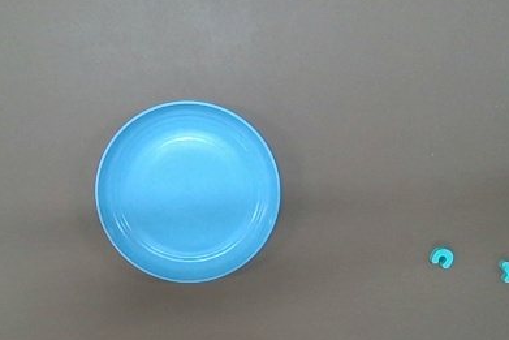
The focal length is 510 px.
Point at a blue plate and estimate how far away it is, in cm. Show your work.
Position in the image: (188, 179)
Endpoints: (95, 192), (279, 192)
Apparent size = 279 − 95 = 184 px
True size ≈ 19.7 cm
Depth = focal length × true size / apparent size = 510 × 19.7 / 184 = 54.6 cm
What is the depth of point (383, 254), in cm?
58.4
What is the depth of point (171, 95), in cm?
54.2
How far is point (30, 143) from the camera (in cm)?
54.8
